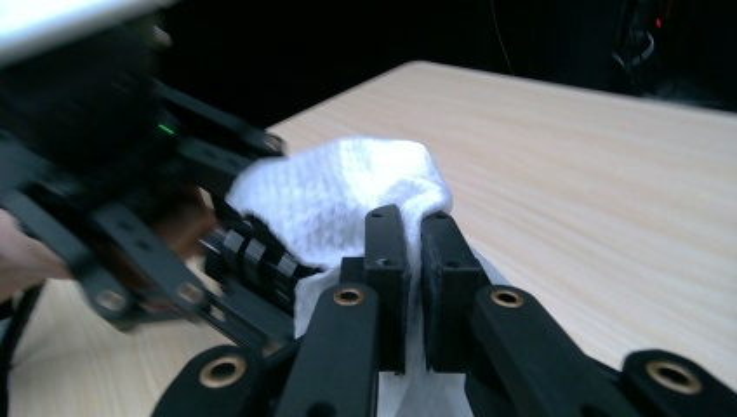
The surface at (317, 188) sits 4.3 inches from the camera.
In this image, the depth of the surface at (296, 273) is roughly 4.1 inches.
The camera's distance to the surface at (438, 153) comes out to 15.5 inches.
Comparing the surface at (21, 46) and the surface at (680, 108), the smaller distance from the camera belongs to the surface at (21, 46).
